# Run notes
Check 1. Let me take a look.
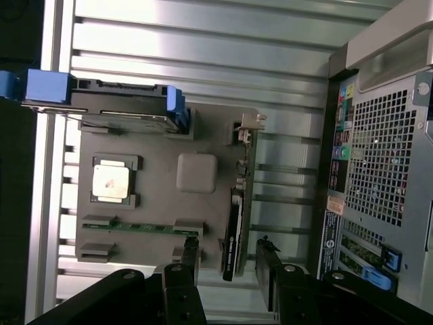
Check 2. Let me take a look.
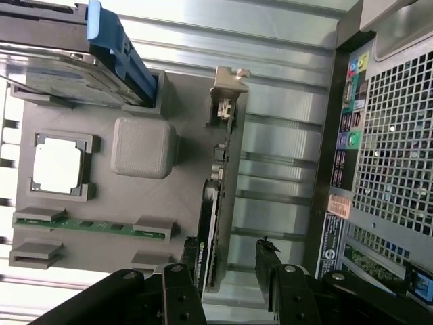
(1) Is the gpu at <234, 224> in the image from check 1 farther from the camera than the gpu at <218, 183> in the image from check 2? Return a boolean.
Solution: true
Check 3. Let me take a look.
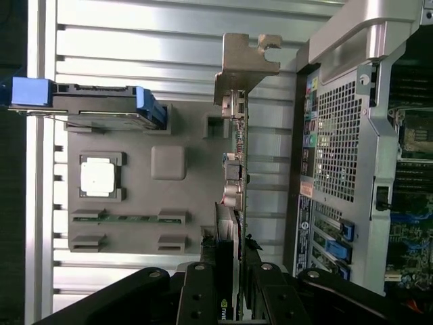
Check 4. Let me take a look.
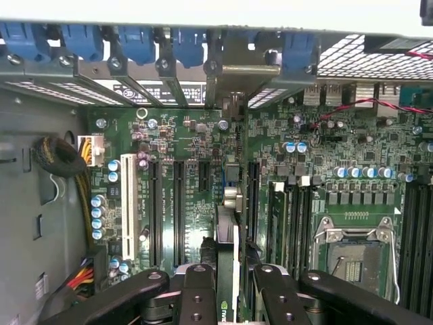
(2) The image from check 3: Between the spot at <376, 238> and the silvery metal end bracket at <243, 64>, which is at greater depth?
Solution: spot at <376, 238>
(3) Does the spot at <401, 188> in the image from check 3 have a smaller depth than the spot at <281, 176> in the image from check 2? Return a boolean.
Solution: false
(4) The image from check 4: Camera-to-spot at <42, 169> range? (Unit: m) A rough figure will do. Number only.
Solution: 0.17
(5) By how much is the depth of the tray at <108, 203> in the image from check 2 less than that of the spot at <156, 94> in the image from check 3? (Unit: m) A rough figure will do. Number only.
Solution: 0.09
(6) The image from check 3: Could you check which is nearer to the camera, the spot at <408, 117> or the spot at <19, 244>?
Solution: spot at <408, 117>
